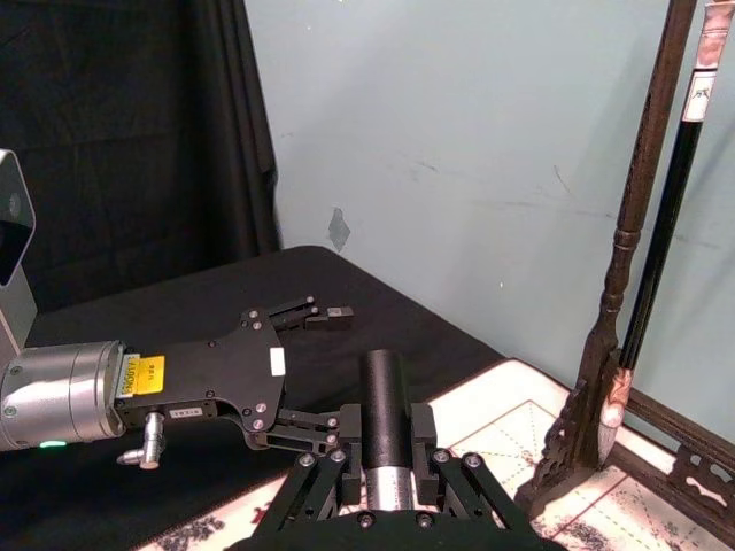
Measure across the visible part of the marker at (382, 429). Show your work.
Real span ≈ 1.7 cm
Endpoints: (361, 430), (410, 429)
Span in the image = √((410 − 361)² + (430 − 429)²) = 49 px
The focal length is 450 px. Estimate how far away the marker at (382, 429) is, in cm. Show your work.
Depth = focal length × real span / span in the image = 450 × 1.7 / 49 = 15.6 cm
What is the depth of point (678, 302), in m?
0.35
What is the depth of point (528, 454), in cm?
37.0
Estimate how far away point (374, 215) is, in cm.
65.1
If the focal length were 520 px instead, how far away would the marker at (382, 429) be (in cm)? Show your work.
Depth = focal length × real span / span in the image = 520 × 1.7 / 49 = 18.0 cm
